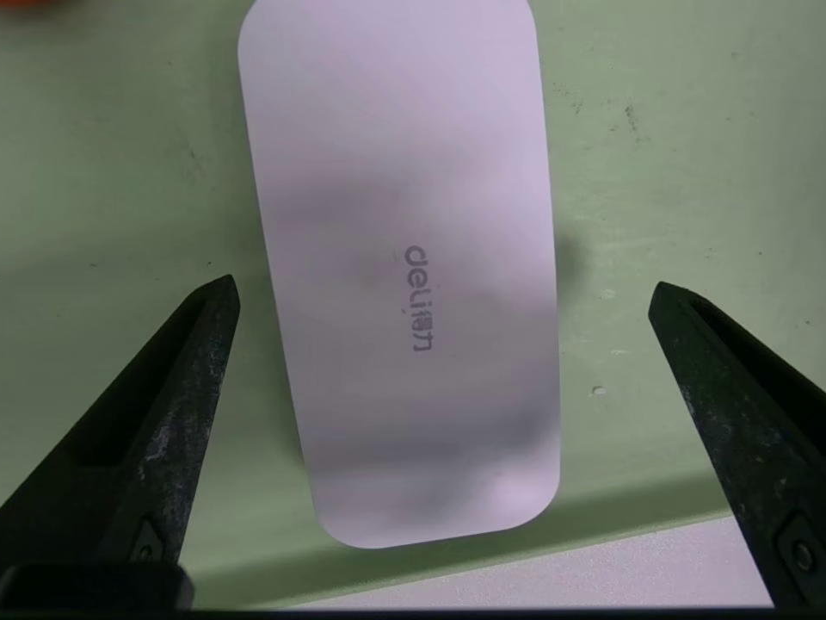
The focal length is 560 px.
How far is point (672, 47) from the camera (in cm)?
13.9
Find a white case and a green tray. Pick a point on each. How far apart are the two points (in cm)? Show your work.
White case: pixel (401, 267), depth ≈ 11.5 cm
Green tray: pixel (23, 216), depth ≈ 13.6 cm
Offset in the image plane ≈ 9.5 cm
Depth offset = 13.6 - 11.5 = 2.1 cm
Distance = √(offset in the image plane² + depth offset²) = √(9.5² + 2.1²) = 9.7 cm
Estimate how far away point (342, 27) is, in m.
0.108
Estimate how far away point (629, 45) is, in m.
0.138
